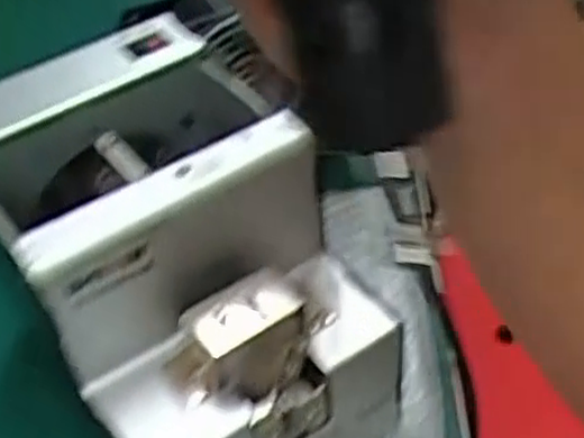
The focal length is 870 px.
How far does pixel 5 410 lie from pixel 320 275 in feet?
0.640

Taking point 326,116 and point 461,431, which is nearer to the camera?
point 326,116

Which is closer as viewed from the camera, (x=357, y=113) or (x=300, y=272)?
(x=357, y=113)

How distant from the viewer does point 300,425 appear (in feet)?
1.164

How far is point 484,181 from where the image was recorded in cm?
23.1

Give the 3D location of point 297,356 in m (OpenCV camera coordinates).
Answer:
(0.002, 0.055, 0.347)

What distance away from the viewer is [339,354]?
35.7cm

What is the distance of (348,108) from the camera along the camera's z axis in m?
0.209

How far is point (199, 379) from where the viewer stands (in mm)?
340

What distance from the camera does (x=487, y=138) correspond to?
218 mm

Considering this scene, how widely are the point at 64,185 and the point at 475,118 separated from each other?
23.6 centimetres

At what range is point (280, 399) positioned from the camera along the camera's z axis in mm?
350

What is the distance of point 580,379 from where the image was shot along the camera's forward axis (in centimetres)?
29.9

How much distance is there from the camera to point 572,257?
0.253 meters

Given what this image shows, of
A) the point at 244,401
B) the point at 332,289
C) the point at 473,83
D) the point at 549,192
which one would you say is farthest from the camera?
the point at 332,289

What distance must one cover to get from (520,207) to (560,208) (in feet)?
0.036

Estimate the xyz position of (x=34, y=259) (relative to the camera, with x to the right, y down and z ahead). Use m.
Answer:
(-0.091, 0.015, 0.312)

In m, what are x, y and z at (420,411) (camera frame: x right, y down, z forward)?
(0.062, 0.092, 0.411)

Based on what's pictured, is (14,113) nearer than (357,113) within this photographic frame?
No

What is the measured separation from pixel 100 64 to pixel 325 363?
0.169 meters

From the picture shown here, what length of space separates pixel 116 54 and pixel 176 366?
149 mm

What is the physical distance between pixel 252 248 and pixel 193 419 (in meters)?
0.082

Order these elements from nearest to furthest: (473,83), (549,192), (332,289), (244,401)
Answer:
(473,83) → (549,192) → (244,401) → (332,289)
